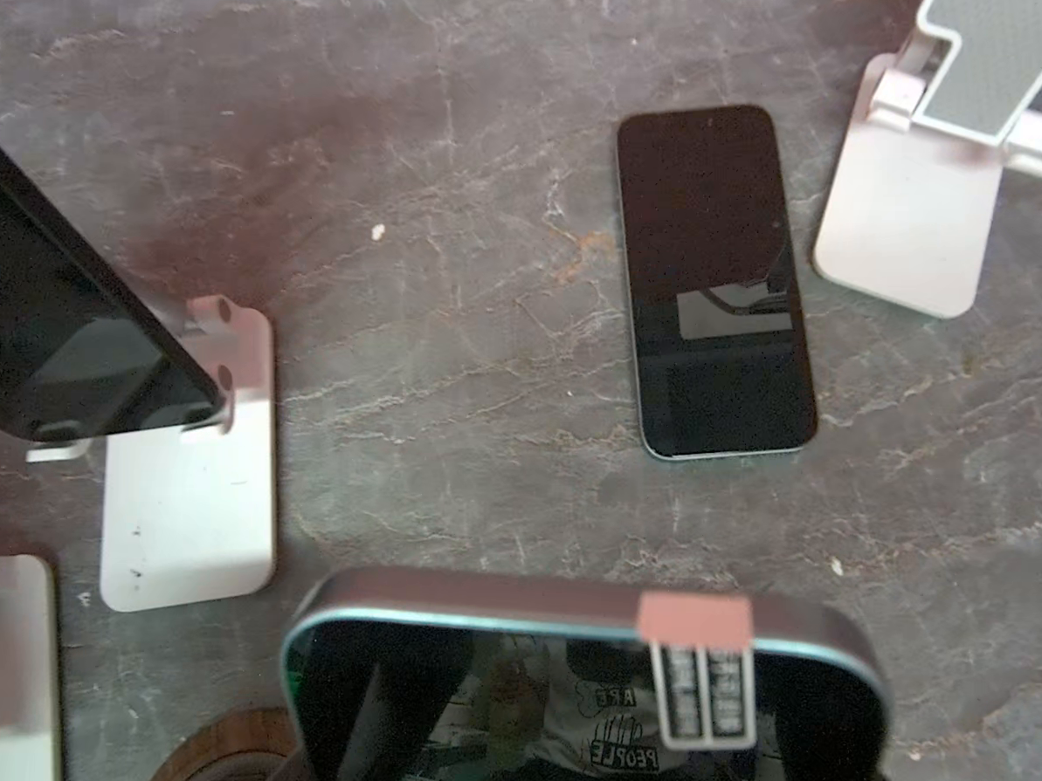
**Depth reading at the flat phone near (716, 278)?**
24.4 cm

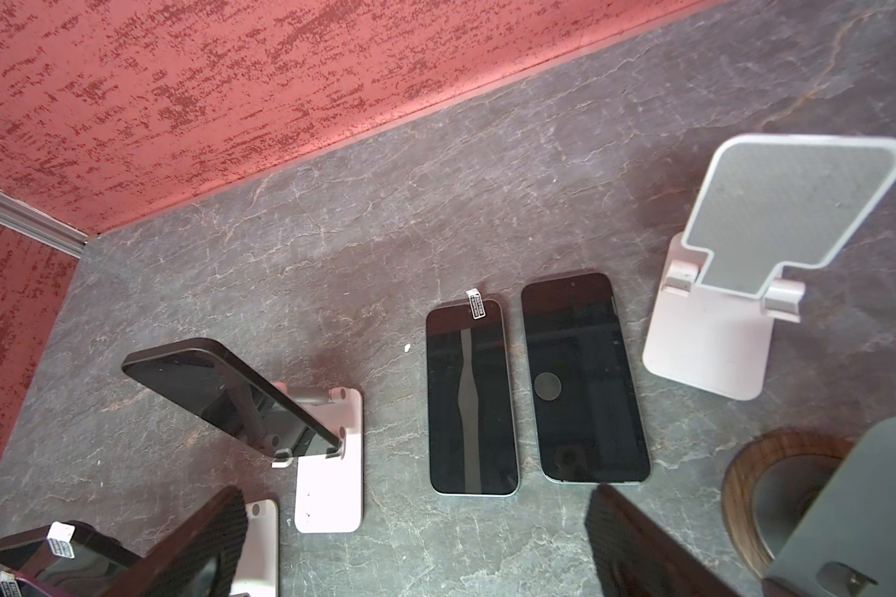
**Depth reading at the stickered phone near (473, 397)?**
29.1 cm

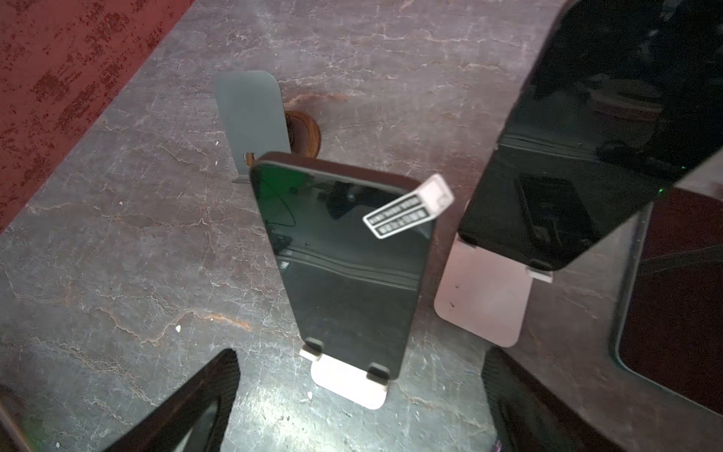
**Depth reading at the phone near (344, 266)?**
11.0 cm

